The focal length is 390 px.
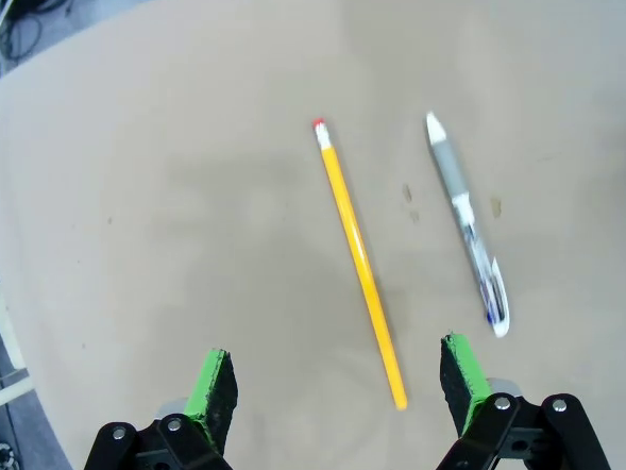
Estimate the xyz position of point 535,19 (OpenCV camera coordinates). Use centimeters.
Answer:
(15.6, -15.4, 21.0)

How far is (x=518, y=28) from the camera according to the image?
21.2 centimetres

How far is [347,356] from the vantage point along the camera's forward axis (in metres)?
0.23

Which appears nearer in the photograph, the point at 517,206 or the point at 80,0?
the point at 517,206

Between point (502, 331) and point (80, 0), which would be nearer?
point (502, 331)

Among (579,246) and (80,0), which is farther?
(80,0)

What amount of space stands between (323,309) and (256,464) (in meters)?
0.13

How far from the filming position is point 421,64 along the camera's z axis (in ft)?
0.71

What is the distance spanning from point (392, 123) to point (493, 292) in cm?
12.1

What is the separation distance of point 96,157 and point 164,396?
6.69 inches

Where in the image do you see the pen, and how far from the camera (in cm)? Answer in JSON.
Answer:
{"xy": [467, 225], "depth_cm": 21.6}

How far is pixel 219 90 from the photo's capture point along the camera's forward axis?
0.728 ft

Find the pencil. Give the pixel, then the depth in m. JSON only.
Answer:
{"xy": [357, 252], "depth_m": 0.223}

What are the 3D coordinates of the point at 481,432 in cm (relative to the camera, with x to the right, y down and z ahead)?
(4.1, 4.7, 7.8)

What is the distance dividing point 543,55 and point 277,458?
1.113 ft

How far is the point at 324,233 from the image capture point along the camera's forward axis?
0.23m

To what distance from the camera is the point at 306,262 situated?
22.9 cm

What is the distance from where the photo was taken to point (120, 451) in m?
0.08

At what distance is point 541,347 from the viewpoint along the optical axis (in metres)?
0.23
